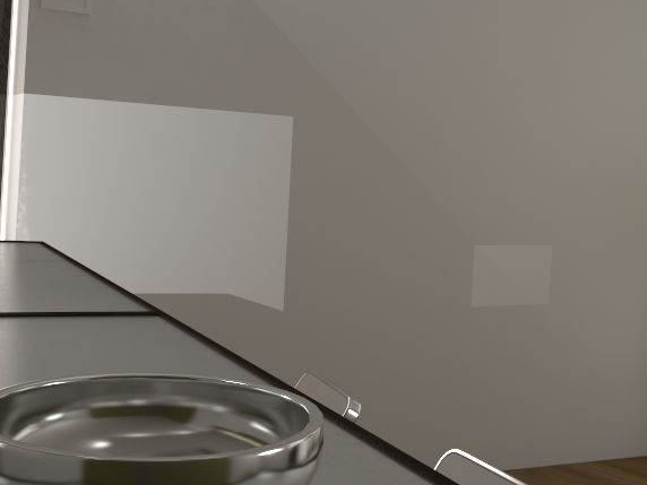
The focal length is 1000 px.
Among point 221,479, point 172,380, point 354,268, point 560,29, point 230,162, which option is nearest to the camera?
point 221,479

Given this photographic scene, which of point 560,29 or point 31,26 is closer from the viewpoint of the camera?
point 31,26

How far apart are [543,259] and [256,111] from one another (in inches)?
65.9

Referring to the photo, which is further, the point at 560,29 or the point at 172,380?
the point at 560,29

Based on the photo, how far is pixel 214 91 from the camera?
4164mm

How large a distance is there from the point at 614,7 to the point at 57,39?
2.75 meters

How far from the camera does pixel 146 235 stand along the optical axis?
4111 millimetres

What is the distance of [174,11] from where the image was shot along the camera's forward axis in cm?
406

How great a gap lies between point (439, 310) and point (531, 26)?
145 cm

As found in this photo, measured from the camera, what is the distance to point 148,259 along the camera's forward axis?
412 cm

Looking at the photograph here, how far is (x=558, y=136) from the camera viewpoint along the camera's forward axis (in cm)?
491

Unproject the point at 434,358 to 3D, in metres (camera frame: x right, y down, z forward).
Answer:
(0.53, 0.55, 4.74)

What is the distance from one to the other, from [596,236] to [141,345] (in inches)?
147

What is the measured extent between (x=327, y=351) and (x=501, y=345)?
94 centimetres

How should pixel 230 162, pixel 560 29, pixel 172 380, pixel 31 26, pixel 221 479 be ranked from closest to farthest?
pixel 221 479
pixel 172 380
pixel 31 26
pixel 230 162
pixel 560 29

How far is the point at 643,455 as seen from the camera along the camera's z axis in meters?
5.35

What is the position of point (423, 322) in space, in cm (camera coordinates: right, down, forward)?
(47, 38, 469)

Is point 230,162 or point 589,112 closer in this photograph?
point 230,162

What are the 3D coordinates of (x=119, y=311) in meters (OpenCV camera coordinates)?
(-0.42, 0.14, 2.12)

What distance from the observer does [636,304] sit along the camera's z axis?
17.2 ft

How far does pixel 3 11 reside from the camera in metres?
4.06

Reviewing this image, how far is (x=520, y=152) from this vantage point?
4826 millimetres

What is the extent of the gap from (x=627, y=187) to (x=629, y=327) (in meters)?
0.75
